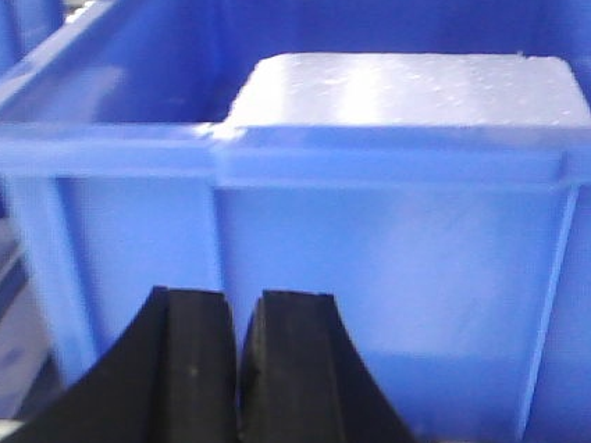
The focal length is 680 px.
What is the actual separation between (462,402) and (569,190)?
12.2cm

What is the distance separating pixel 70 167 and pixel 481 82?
1.159 ft

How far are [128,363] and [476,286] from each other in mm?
227

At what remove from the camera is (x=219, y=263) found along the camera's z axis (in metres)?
0.290

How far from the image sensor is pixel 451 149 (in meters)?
0.243

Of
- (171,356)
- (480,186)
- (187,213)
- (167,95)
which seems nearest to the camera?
(171,356)

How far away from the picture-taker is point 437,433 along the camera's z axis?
34.9 centimetres

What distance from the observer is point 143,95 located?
46.7cm

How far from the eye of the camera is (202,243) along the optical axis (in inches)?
11.49

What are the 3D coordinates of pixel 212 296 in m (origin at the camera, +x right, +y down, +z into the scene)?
(-0.014, 0.012, 0.113)

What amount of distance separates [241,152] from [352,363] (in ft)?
0.510

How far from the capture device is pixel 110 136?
0.255 metres

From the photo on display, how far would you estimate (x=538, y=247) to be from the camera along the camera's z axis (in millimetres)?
282

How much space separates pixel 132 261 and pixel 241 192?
0.223 ft

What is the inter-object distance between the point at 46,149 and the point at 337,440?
0.670 ft

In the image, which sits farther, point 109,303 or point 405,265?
point 109,303

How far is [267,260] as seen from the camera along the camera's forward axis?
0.293 m

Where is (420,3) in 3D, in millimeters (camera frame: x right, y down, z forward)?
(120, -210, 670)

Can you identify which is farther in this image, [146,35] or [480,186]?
[146,35]

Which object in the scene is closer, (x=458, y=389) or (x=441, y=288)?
(x=441, y=288)

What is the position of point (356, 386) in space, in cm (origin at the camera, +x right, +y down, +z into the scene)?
(0.8, 2.2, 9.4)

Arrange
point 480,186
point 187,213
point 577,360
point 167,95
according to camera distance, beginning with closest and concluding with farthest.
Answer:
point 480,186 → point 187,213 → point 577,360 → point 167,95

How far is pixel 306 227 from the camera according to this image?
0.922 feet
